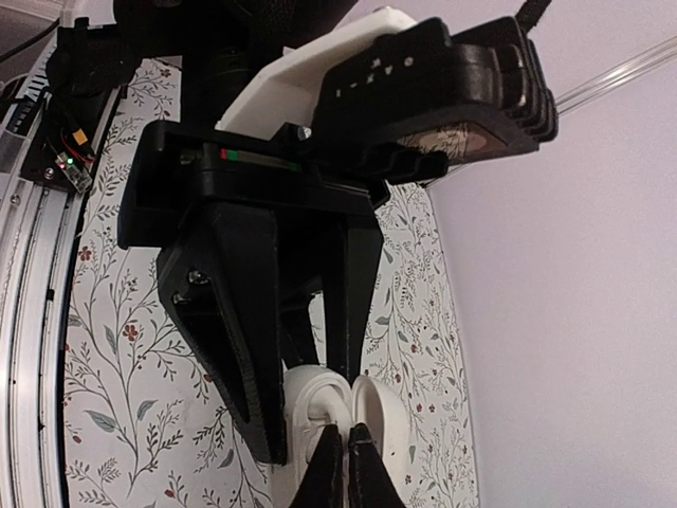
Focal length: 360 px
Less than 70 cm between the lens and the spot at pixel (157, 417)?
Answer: Yes.
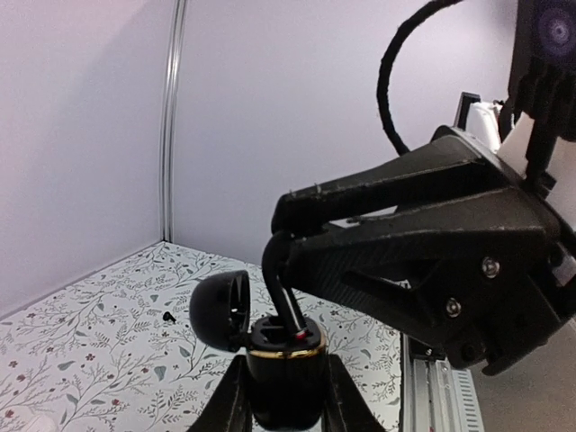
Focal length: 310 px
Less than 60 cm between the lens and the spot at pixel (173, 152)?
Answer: No.
